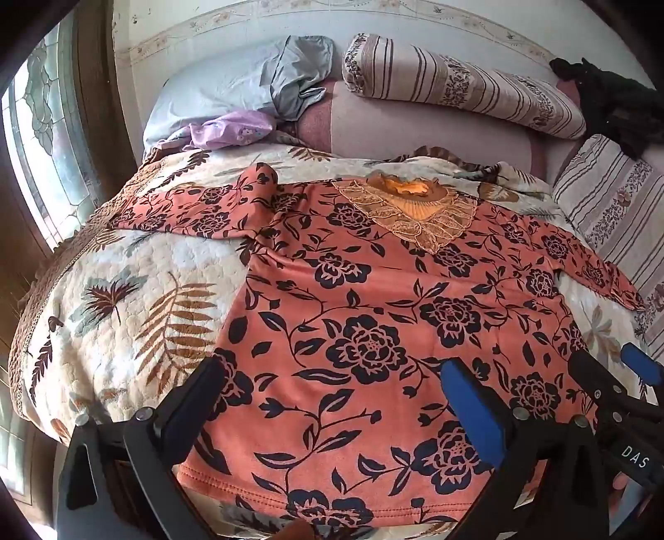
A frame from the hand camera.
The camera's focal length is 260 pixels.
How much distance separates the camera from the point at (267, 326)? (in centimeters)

25.7

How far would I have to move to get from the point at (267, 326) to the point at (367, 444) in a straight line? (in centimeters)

15.1

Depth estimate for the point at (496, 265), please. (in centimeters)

33.8

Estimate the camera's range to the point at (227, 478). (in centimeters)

15.4

